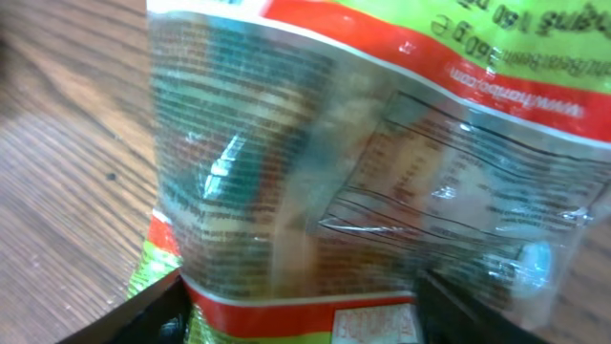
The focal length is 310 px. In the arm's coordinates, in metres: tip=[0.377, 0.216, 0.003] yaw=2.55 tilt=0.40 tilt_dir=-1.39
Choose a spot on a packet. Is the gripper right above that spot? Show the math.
Packet: pixel (385, 134)
Spot straight below the gripper: (302, 284)
Gap right in the picture ≈ 0.022 m
Gap up in the picture ≈ 0.046 m
Picture right, in the arm's axes = (cos(yaw), sin(yaw)) = (cos(2.55), sin(2.55)) = (-0.830, 0.558)
Picture up, in the arm's axes = (-sin(yaw), cos(yaw)) = (-0.558, -0.830)
Move = gap right * picture right + gap up * picture up = 0.022 * (-0.830, 0.558) + 0.046 * (-0.558, -0.830) = (-0.044, -0.026) m
Goal = tip + move = (0.377, 0.216) + (-0.044, -0.026) = (0.333, 0.190) m
Length of the move = sqrt((-0.044)^2 + (-0.026)^2) = 0.051 m
Lined up (within 0.02 m)? 0.051 >= 0.02, so no
